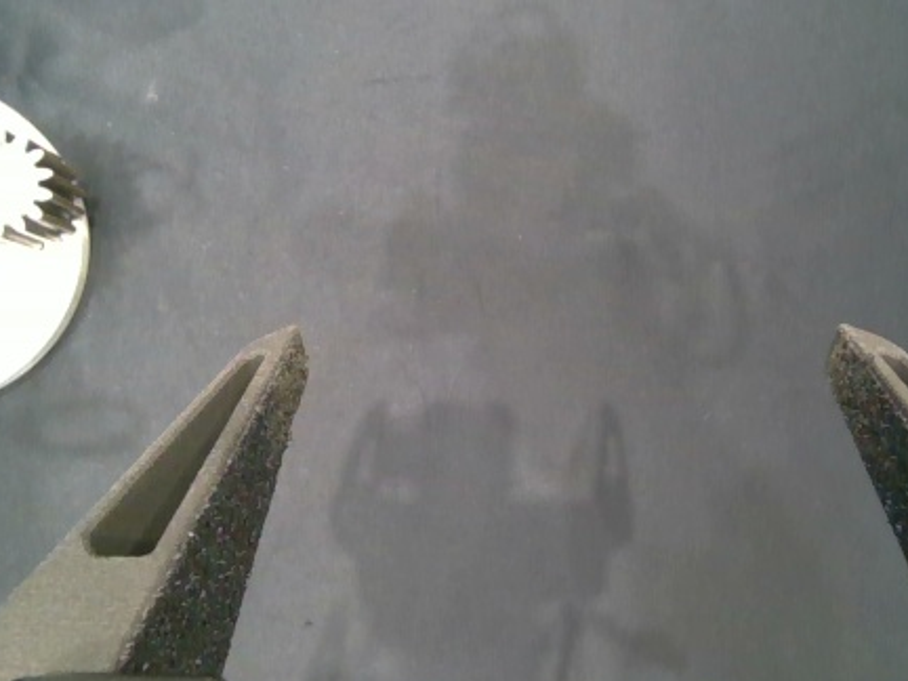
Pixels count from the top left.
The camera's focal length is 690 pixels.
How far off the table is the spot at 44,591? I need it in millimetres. 223 mm
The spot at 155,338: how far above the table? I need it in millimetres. 0 mm
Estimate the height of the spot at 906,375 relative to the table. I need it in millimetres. 199 mm
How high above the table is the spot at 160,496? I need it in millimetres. 209 mm
